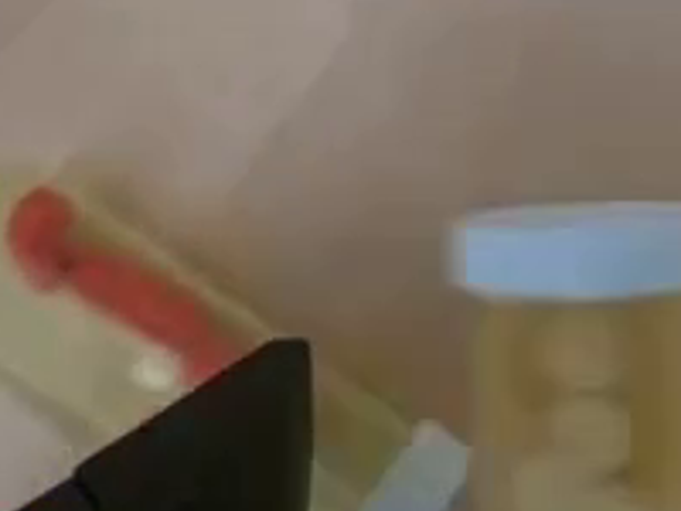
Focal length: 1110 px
What's the depth of the tan vial at 590,492 in this frame?
5.6 inches

Distance from the surface at 526,369 to the surface at 246,83?
2.1 inches

Camera distance of the surface at 209,93?
5.9 inches

At what distance from the camera does the surface at 253,465 appear?
3.3 inches

